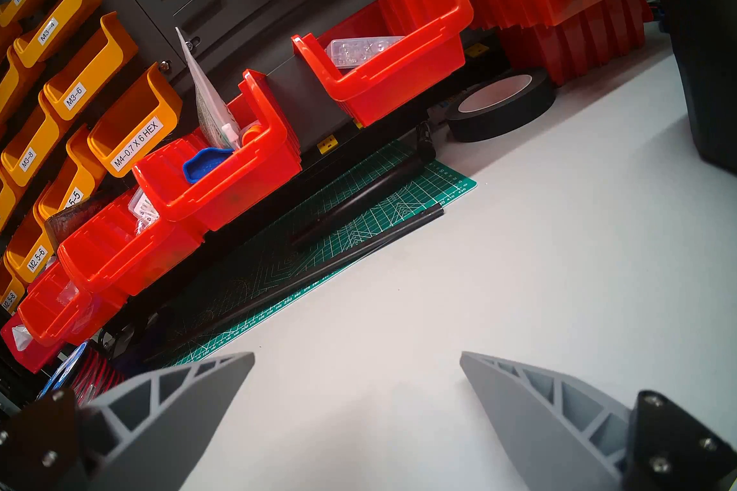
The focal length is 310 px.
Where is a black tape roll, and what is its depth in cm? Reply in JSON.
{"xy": [497, 106], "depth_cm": 26.5}
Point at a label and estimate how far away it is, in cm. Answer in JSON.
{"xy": [129, 150], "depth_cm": 26.5}
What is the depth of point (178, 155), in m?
0.237
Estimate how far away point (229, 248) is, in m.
0.495
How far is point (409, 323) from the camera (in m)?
0.173
